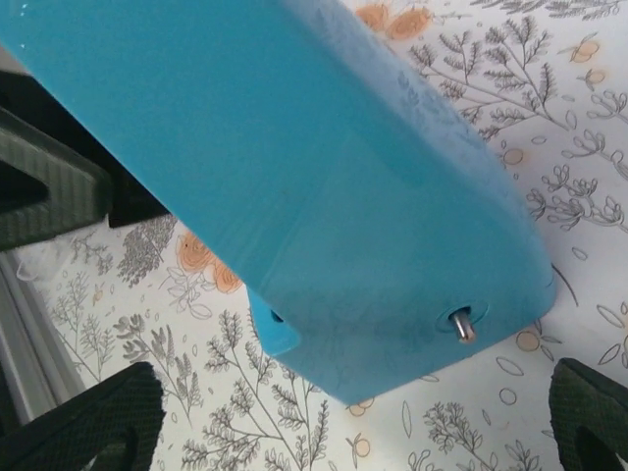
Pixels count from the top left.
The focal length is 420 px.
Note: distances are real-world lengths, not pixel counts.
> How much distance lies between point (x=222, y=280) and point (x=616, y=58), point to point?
Just about 244 millimetres.
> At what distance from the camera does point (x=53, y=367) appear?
Maybe 320 millimetres.
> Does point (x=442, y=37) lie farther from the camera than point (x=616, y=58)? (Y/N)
Y
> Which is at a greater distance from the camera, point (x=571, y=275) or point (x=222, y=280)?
Point (x=222, y=280) is the farther one.
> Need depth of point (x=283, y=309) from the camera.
It's 123 millimetres away.
